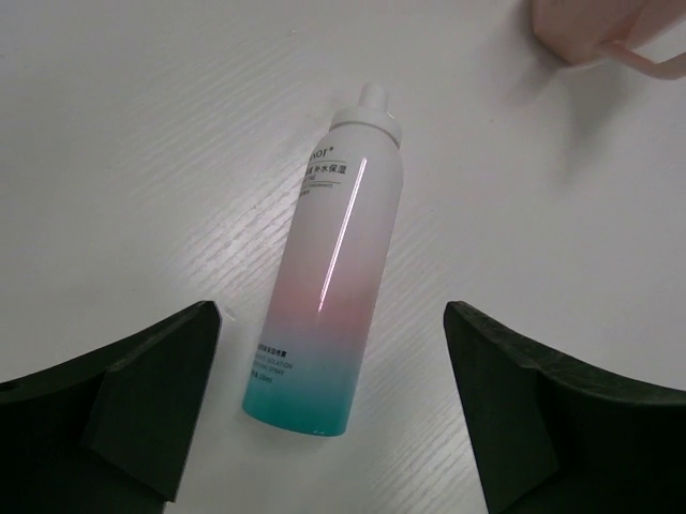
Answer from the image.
The surface at column 435, row 144 appears at a camera distance of 224 mm.
From the lens, the surface at column 616, row 40 is about 210 mm away.
The surface at column 219, row 459 has a depth from the camera of 182 mm.
In the real scene, the surface at column 435, row 144 and the surface at column 219, row 459 are separated by 187 mm, point to point.
Comparing the surface at column 531, row 107 with the surface at column 474, row 490, the object at greater depth is the surface at column 531, row 107.
The z-distance from the camera to the surface at column 214, row 17 is 212 mm.
The range from the camera to the surface at column 543, row 17 is 230 mm.
In the real scene, the surface at column 531, row 107 and the surface at column 616, row 40 are separated by 48 mm, point to point.
